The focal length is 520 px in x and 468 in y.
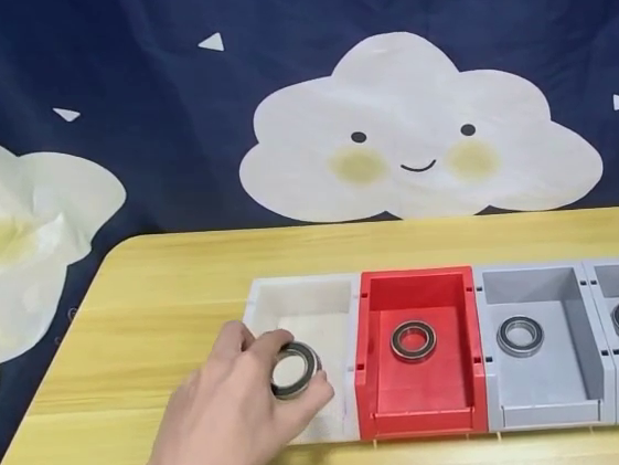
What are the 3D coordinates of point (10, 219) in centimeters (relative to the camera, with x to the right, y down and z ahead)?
(-32.5, -1.8, 68.7)

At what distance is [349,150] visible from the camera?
64.2 centimetres

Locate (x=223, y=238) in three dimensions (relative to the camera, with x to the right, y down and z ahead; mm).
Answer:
(-114, 9, 770)

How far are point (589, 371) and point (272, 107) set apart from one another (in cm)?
48.0

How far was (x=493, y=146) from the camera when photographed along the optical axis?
0.611 meters

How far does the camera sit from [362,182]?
680mm

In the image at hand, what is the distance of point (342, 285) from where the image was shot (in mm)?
597

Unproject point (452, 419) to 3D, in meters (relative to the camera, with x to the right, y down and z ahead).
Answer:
(0.134, 0.200, 0.484)

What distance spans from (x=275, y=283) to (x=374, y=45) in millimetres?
304

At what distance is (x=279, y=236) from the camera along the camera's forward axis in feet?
2.486

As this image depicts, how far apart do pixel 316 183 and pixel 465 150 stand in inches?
7.89

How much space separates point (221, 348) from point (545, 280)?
1.152 feet

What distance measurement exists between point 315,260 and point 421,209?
16.2cm

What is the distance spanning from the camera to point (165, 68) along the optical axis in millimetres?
584

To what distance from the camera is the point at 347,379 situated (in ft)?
1.650

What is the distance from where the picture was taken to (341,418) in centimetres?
51.1

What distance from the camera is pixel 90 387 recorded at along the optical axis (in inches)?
26.41
